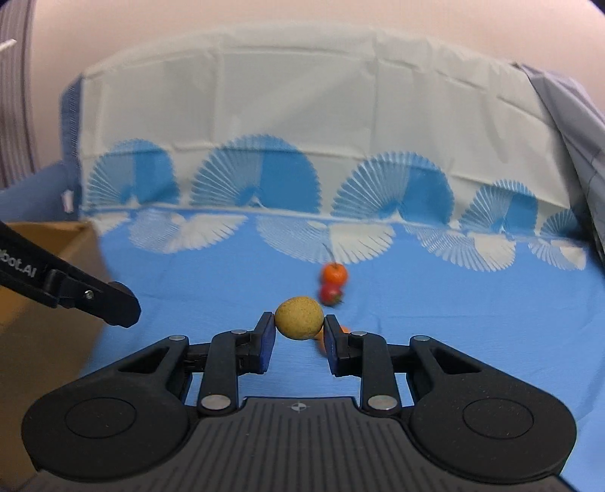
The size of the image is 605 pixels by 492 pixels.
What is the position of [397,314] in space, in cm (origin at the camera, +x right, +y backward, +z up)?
(12.9, -35.3, -8.0)

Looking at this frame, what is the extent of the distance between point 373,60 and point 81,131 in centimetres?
70.1

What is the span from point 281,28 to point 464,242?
57.4 cm

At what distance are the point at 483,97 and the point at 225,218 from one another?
24.82 inches

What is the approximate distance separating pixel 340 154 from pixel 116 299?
1.597 ft

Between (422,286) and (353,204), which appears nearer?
(422,286)

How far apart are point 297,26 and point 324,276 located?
49.8cm

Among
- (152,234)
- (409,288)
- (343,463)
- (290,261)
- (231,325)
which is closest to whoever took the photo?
(343,463)

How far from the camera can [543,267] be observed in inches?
17.16

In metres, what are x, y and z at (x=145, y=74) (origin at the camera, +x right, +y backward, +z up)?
(-0.340, -0.463, 0.395)

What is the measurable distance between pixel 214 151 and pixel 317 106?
0.724 feet

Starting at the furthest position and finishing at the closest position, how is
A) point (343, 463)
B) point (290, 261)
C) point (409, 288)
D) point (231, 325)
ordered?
point (290, 261) > point (409, 288) > point (231, 325) > point (343, 463)

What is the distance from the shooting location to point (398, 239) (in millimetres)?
510

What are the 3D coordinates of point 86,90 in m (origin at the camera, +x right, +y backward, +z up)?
(-0.536, -0.467, 0.410)

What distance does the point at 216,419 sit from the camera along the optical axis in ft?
0.17

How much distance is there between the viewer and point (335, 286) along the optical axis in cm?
36.8

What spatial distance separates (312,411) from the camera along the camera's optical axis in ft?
0.18

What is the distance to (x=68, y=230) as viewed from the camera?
0.29m

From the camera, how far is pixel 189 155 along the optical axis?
1.725ft

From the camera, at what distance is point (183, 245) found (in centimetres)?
47.8

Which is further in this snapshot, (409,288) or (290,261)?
(290,261)

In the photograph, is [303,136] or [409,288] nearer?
[409,288]

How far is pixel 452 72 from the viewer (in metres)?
0.45
